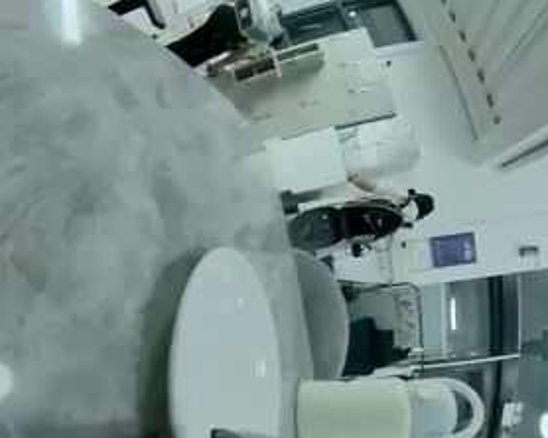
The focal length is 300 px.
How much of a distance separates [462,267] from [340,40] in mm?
2338

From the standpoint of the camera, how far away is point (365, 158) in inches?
108.70

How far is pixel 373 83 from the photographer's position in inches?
105.74

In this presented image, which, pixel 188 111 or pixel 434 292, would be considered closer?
pixel 188 111

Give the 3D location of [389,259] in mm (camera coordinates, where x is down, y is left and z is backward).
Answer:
(355, -1110, -2901)

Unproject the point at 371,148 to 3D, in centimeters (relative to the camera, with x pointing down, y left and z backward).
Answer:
(-62.5, -86.6, -275.7)

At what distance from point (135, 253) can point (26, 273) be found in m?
0.04

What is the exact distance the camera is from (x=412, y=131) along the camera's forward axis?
2.93m

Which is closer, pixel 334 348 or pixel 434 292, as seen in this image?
pixel 334 348

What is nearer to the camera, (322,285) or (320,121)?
(322,285)

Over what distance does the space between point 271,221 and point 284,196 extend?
7.725 ft

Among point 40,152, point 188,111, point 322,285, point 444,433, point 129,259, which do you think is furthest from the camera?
point 322,285

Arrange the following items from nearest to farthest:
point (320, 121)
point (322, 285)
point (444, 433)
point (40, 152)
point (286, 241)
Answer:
point (40, 152)
point (444, 433)
point (286, 241)
point (322, 285)
point (320, 121)

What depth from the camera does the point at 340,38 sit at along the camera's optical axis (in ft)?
8.96

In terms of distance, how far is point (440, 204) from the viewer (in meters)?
2.87

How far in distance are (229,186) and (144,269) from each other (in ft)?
0.43

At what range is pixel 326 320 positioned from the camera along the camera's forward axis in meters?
0.51

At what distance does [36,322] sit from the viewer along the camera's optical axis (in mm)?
53

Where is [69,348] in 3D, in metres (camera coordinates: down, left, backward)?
(0.033, 0.053, -0.060)

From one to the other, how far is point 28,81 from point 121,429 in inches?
4.42

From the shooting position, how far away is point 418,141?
9.597 ft

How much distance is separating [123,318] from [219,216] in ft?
0.38

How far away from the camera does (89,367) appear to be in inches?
2.53
